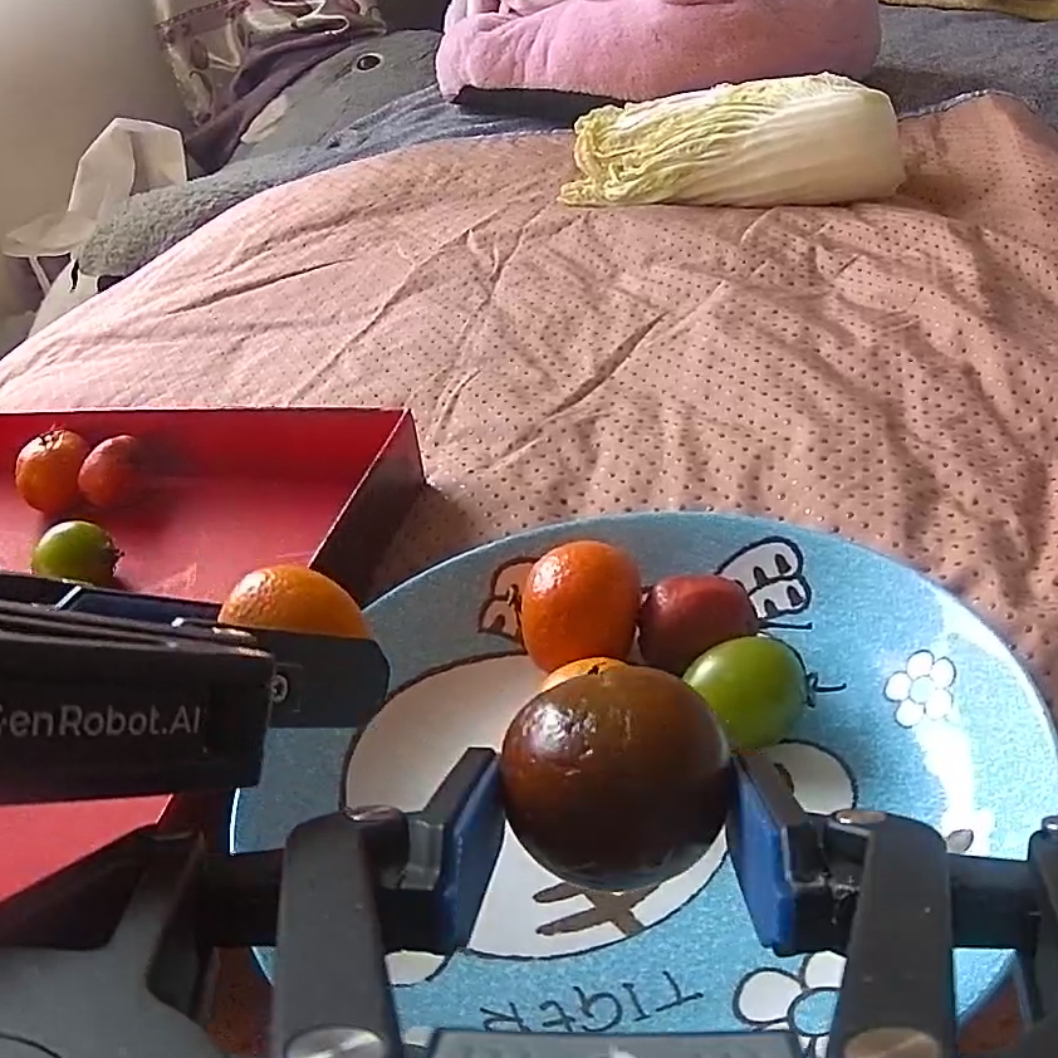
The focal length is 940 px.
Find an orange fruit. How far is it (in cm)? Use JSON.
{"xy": [579, 596], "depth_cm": 25.9}
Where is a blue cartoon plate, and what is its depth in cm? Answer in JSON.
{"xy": [921, 720], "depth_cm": 24.2}
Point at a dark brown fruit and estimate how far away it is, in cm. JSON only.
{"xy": [615, 765], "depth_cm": 12.5}
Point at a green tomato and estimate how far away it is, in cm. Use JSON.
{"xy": [754, 686], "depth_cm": 23.7}
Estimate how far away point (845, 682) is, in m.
0.263
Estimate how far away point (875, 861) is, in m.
0.088
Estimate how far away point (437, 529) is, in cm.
33.1
